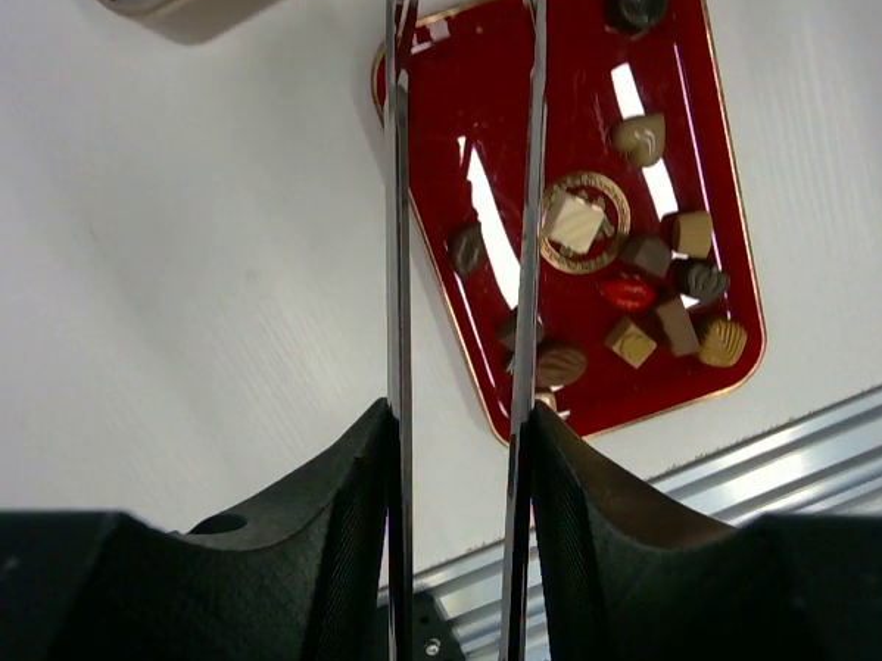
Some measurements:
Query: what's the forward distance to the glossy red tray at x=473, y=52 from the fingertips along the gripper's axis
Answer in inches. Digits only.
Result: 8.6
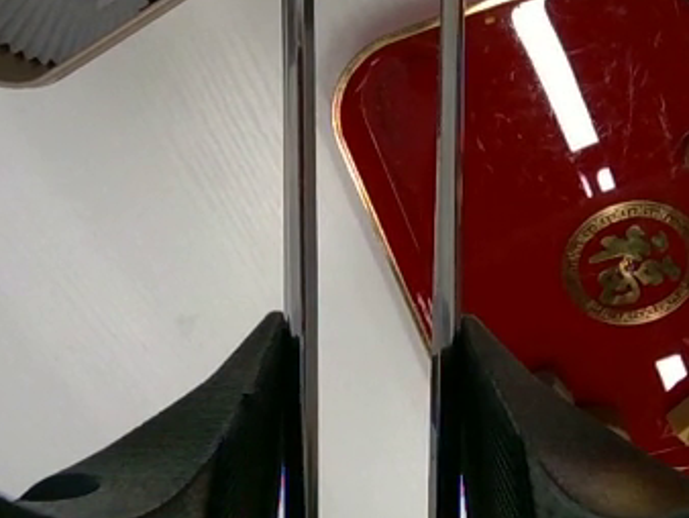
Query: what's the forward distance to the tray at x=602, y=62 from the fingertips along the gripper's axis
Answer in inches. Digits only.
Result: 5.5
